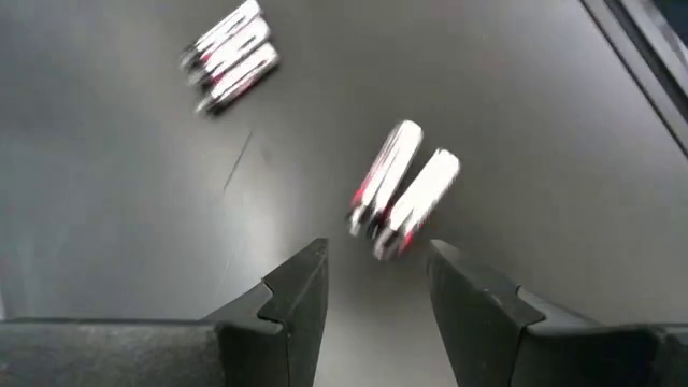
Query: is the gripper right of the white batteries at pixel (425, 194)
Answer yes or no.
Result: No.
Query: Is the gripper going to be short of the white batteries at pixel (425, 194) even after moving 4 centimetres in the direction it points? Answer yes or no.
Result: Yes.
